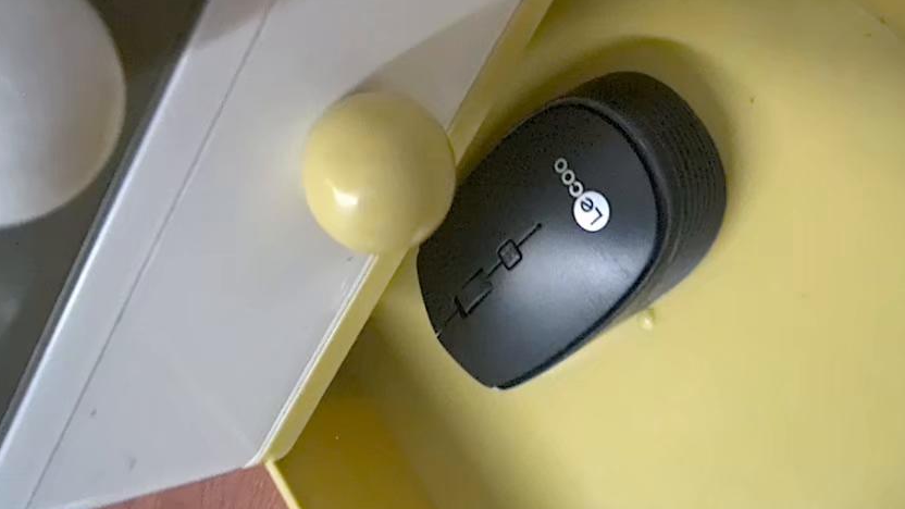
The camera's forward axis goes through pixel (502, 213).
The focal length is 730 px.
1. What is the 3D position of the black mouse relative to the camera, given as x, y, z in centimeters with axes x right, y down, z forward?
2.6, 0.4, 18.9
